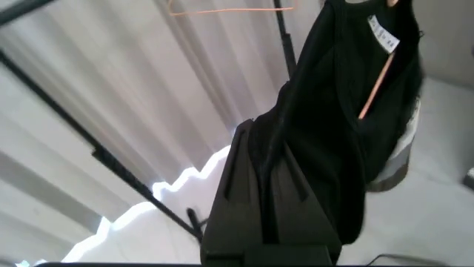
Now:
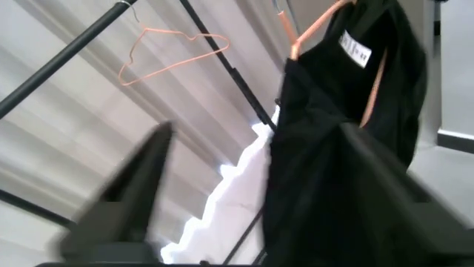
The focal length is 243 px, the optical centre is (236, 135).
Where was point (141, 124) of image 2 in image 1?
[173, 61]
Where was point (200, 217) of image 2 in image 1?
[199, 169]
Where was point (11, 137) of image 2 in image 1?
[48, 30]
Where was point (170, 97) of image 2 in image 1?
[210, 43]
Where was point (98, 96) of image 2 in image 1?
[141, 17]
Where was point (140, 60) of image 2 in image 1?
out of view
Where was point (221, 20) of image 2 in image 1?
out of view
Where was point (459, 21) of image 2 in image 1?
out of view
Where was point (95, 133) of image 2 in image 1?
[128, 55]
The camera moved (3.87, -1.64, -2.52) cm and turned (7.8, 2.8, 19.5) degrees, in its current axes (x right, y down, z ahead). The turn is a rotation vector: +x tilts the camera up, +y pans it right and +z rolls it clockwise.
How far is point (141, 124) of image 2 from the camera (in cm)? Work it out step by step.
Same point in image 1: (173, 61)
Lens distortion: small
With the camera's turn undone = (173, 61) rotated by (-7.8, -2.8, -19.5) degrees = (147, 121)
Parallax in x = 147 - 141 = 6 px, too small to triangulate
Depth by eye ≈ 118.9 cm
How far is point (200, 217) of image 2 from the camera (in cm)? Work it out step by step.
Same point in image 1: (199, 169)
Lens distortion: small
With the camera's turn undone = (199, 169) rotated by (-7.8, -2.8, -19.5) degrees = (205, 216)
Parallax in x = 205 - 200 = 5 px, too small to triangulate
Depth by eye ≈ 148.3 cm
